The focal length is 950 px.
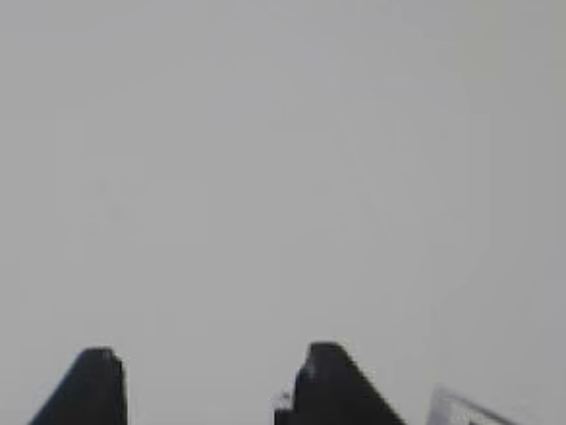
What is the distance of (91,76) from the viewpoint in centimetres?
56.5

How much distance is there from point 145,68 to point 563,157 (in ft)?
0.809

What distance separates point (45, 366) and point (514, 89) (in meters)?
0.277

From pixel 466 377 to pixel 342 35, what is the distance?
0.267 metres

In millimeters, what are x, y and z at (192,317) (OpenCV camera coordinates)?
(-38, 44, 398)

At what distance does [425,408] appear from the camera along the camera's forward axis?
0.349m

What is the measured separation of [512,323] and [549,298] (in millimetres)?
20

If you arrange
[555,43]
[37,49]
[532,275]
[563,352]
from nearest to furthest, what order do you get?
[563,352] → [532,275] → [555,43] → [37,49]

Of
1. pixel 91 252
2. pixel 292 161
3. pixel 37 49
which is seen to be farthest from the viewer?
pixel 37 49

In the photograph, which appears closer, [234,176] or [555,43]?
[234,176]

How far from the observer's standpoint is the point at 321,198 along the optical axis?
44.9cm

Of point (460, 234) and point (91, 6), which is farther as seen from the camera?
point (91, 6)

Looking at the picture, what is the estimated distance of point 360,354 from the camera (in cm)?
37.2

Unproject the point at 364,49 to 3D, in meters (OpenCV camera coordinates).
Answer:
(0.047, -0.095, 0.550)

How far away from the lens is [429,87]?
0.510 metres

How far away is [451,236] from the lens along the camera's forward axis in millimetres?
419

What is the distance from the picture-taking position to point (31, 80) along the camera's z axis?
56.9 centimetres

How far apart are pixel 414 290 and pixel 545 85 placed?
6.46 inches

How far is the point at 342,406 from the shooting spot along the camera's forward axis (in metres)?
0.100

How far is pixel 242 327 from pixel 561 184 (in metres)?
0.161

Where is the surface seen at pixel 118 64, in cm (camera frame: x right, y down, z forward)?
(-10.0, -9.1, 57.1)

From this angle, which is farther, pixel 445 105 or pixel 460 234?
pixel 445 105

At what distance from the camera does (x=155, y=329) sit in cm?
39.5
